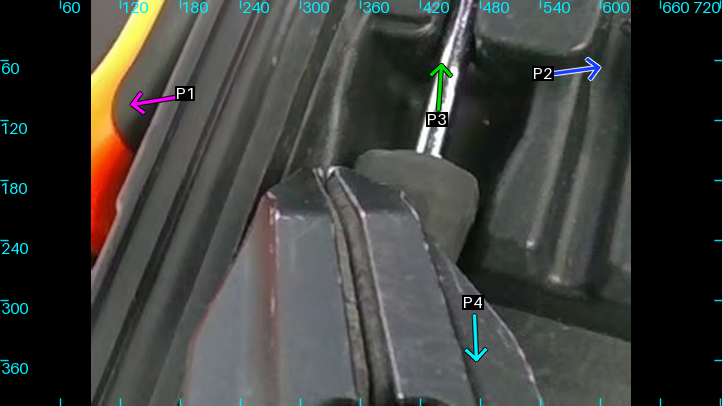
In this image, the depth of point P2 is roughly 10 cm.
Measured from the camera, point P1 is 10 cm away.
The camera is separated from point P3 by 10 cm.
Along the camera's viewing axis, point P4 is 6 cm out.
